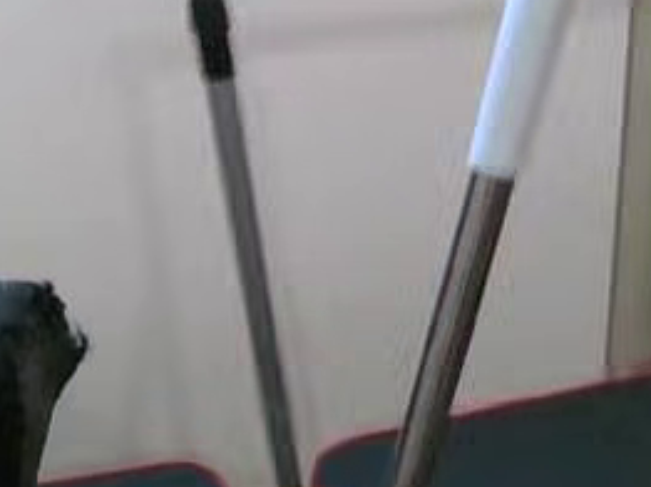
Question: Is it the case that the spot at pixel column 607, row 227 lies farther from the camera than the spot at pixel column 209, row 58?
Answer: Yes.

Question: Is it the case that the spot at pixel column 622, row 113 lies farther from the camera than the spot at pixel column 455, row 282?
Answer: Yes.

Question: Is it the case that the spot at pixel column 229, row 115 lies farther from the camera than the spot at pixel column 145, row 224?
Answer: No.

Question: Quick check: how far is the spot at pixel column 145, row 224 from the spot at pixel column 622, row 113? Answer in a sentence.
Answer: Measured in 3D, the distance from the spot at pixel column 145, row 224 to the spot at pixel column 622, row 113 is 48.7 centimeters.

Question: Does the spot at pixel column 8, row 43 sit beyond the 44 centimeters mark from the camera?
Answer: Yes.

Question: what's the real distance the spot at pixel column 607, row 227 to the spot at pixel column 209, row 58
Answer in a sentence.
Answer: The vector from the spot at pixel column 607, row 227 to the spot at pixel column 209, row 58 has a length of 62.9 centimeters.

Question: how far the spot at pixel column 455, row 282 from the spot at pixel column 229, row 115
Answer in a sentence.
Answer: Taking depth into account, the spot at pixel column 455, row 282 and the spot at pixel column 229, row 115 are 28.8 centimeters apart.

